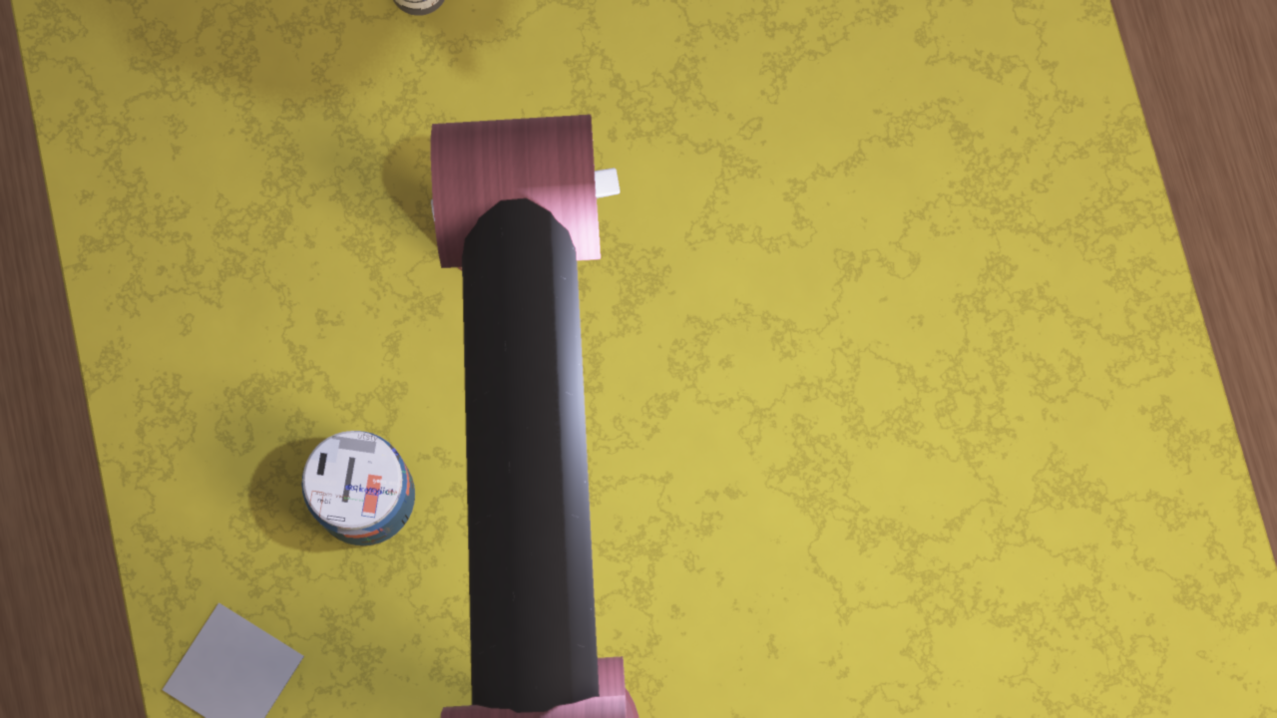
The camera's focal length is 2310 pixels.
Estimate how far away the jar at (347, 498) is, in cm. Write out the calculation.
True size ≈ 8.4 cm
Opposite edges: (321, 525), (395, 450)
Size in pixels = sqrt((395 - 321)^2 + (525 - 450)^2) = 105 px
Distance = focal length * true size / size in pixels = 2310 * 8.4 / 105 = 184.8 cm
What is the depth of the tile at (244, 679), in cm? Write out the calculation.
True size ≈ 8.5 cm
Opposite edges: (191, 646), (276, 700)
Size in pixels = sqrt((276 - 191)^2 + (700 - 646)^2) = 101 px
Distance = focal length * true size / size in pixels = 2310 * 8.5 / 101 = 194.4 cm
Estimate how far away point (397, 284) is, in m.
1.993
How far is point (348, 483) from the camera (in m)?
1.861
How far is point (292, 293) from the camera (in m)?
1.991
